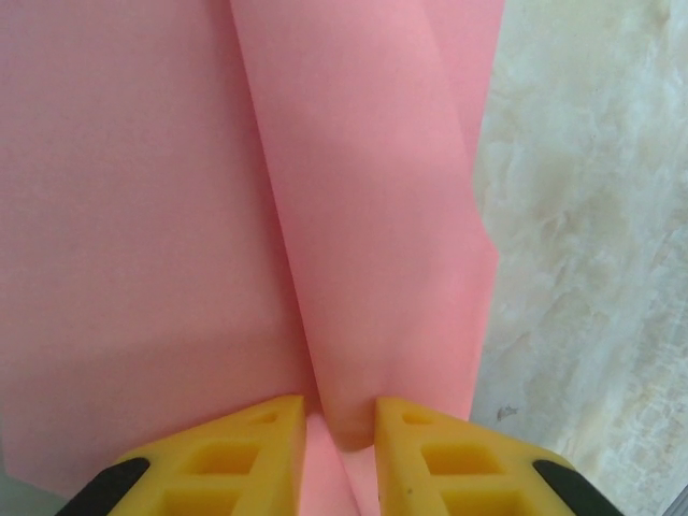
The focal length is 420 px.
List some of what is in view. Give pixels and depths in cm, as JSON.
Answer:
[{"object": "pink sheet", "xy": [130, 215], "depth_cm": 6.5}]

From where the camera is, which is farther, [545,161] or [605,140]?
[605,140]

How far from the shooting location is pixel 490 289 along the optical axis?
129 millimetres

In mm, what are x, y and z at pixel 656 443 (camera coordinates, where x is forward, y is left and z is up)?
(311, -237, -135)

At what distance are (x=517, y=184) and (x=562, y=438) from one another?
13.7 cm

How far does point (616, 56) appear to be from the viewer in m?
0.14

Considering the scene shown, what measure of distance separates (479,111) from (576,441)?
7.19 inches

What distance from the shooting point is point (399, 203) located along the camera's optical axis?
0.10 metres

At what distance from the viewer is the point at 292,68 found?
0.245 ft

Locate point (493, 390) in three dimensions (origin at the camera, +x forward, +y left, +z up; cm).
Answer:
(14.5, -5.4, -4.4)

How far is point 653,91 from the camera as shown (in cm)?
16.2

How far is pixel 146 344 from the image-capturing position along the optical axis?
7.1cm

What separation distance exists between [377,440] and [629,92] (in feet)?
0.50

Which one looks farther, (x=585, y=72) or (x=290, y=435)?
(x=585, y=72)

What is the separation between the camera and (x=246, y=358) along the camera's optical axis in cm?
8.3

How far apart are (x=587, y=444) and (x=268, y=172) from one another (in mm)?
230

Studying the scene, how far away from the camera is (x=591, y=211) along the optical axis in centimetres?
15.5

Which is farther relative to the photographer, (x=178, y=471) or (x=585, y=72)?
(x=585, y=72)
